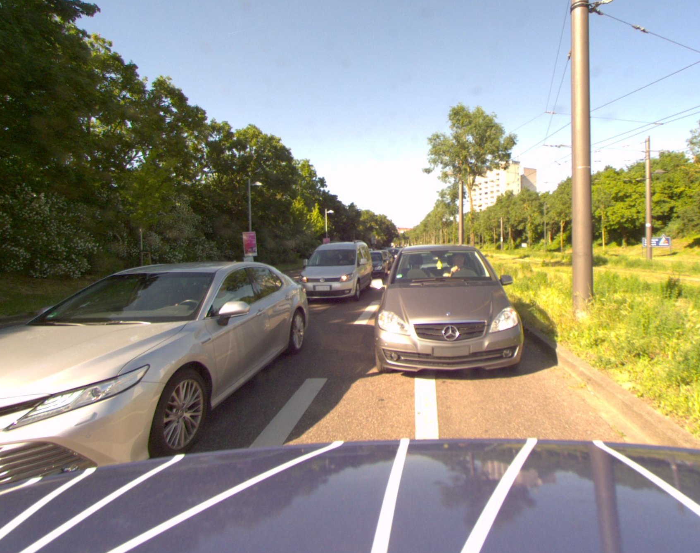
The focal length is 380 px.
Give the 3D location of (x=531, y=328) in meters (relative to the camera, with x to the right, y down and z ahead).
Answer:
(3.16, 0.90, 6.16)

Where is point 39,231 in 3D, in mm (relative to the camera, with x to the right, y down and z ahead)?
(-11489, -1768, 16097)

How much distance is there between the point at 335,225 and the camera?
62.1 metres

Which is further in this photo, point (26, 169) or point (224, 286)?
point (26, 169)

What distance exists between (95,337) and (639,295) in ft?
36.3

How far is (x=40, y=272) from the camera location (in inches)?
630

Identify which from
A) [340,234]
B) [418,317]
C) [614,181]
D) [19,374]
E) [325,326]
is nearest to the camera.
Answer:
[19,374]

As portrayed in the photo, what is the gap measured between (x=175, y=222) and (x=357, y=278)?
17.7m

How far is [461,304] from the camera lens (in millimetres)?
4395

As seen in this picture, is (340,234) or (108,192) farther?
(340,234)

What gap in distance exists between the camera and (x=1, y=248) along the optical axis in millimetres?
15628

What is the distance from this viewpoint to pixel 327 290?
10.6 m

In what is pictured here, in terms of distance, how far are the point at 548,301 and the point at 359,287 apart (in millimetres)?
5547

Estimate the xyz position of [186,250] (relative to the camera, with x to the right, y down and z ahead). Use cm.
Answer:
(-958, -165, 2448)

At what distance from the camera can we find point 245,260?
30.9m

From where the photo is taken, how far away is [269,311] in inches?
200

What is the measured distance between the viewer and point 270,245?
119 feet

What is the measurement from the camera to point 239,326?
3815mm

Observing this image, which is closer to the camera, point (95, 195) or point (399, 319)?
point (399, 319)

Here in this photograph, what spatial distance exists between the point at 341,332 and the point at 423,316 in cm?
369

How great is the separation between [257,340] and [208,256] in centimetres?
2414

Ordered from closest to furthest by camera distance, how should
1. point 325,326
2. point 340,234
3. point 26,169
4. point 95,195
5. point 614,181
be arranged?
point 325,326 → point 26,169 → point 95,195 → point 614,181 → point 340,234

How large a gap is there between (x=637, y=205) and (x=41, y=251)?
178 ft
